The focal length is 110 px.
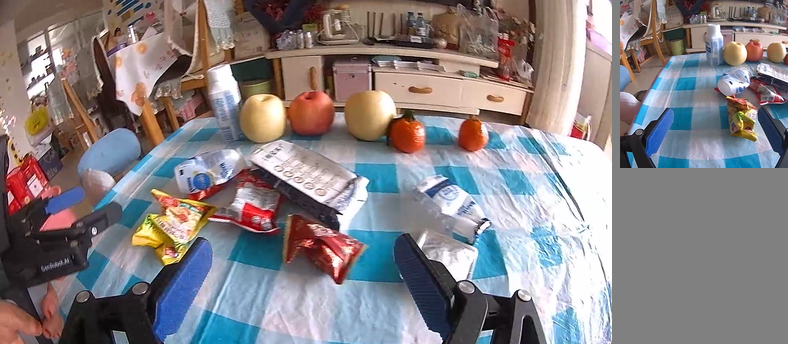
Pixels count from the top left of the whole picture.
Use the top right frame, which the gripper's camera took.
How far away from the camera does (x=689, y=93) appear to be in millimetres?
270

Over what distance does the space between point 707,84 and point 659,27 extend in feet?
4.65

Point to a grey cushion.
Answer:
[620,103]

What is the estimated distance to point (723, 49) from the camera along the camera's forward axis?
0.34 meters

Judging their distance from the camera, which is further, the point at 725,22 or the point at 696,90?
the point at 725,22

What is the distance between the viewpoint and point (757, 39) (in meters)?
1.24

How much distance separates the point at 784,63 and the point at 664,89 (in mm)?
431

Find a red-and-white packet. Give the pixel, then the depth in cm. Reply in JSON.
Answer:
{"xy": [769, 94], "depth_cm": 19.6}

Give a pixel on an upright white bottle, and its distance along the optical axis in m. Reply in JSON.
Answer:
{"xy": [713, 44], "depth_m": 0.310}

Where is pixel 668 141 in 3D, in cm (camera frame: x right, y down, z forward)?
(-6.7, 10.6, 17.5)

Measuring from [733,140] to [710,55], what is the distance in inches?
10.11

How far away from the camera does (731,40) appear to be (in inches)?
49.46

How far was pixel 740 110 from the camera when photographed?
0.17 meters

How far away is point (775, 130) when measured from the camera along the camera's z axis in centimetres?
6.5

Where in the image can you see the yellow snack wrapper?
(742, 121)

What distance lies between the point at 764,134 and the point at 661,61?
1370mm

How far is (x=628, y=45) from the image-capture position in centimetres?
105.6

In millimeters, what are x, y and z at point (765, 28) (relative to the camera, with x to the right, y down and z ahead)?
(836, -765, 1189)

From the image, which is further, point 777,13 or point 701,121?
point 777,13

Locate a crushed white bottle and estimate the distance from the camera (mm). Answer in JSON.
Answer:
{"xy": [733, 82], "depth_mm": 213}

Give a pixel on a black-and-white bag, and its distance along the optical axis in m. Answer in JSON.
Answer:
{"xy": [777, 76], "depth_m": 0.227}

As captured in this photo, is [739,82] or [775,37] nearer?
[739,82]

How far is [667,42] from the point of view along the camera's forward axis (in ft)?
4.84
